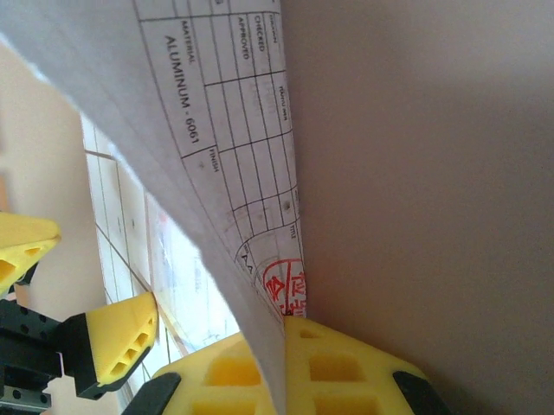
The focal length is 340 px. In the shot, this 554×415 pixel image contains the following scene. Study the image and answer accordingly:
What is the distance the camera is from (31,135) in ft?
1.499

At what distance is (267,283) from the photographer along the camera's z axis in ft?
0.286

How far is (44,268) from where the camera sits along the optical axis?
48.8 cm

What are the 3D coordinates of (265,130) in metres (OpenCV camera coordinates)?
(-0.003, -0.019, 0.080)

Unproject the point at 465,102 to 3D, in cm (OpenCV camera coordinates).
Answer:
(3.0, -1.8, 5.5)

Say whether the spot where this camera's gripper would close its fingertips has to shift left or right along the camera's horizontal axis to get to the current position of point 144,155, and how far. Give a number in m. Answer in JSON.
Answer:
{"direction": "left", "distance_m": 0.025}

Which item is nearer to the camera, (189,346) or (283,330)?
(283,330)

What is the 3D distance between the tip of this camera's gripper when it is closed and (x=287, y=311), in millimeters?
7

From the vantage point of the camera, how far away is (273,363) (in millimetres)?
65

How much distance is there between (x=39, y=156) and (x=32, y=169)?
0.062ft

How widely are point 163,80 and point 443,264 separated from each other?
6.1 centimetres

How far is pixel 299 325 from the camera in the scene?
8.4cm

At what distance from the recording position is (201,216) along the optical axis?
6.5cm

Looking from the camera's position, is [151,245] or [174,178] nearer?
[174,178]

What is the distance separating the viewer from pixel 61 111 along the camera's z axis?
1.529 feet

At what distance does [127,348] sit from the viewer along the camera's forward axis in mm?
236

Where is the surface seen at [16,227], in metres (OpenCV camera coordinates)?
(-0.126, 0.008, 0.164)

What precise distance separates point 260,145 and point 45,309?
561mm

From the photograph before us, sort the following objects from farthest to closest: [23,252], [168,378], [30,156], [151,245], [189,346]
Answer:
1. [30,156]
2. [151,245]
3. [189,346]
4. [23,252]
5. [168,378]

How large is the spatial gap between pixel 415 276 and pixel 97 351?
246 millimetres

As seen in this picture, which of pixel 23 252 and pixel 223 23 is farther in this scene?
pixel 23 252

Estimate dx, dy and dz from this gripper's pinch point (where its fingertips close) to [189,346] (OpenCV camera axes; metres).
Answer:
(-0.052, 0.043, 0.102)

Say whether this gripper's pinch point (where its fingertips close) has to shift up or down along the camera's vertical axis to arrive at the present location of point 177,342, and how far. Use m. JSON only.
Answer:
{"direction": "down", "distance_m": 0.050}

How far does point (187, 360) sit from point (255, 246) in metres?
0.029

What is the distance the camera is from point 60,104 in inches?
18.31

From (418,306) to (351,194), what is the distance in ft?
0.090

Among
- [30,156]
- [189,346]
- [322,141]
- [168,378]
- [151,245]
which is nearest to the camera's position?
[168,378]
